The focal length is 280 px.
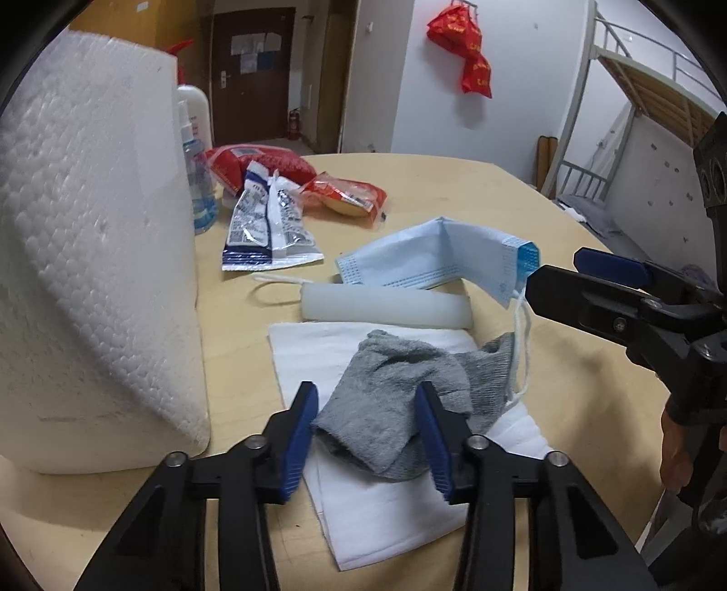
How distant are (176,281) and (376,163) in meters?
0.365

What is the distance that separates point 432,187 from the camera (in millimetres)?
343

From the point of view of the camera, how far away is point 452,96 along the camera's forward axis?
1.216m

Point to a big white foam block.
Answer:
[91,272]

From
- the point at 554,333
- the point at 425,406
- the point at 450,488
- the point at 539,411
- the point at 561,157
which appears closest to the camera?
the point at 450,488

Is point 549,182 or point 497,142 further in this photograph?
point 497,142

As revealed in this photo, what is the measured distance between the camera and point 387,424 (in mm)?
108

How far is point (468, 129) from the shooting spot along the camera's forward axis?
1.426 m

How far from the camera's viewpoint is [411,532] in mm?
88

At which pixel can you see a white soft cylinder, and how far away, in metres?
(386, 307), 0.168 metres

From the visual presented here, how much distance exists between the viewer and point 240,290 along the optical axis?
0.588 feet

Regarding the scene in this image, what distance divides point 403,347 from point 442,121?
5.757ft

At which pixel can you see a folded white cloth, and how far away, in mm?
[376, 513], 95 mm

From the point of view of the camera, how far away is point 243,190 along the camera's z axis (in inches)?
8.31

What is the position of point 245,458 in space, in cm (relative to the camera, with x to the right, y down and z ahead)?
(-3.4, 4.0, 6.7)

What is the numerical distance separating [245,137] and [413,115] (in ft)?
9.380

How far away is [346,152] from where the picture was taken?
6.513 ft

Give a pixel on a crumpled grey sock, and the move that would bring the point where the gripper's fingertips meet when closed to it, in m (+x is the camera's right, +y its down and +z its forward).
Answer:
(386, 409), offset (0.010, 0.005, -0.015)

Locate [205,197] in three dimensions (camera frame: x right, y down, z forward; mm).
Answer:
(-153, -114, 219)

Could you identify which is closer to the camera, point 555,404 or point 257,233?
point 555,404

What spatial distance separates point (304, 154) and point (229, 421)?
315.2cm

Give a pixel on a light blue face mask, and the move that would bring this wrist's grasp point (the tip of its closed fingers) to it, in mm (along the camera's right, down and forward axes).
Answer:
[422, 259], offset (41, -75, 61)
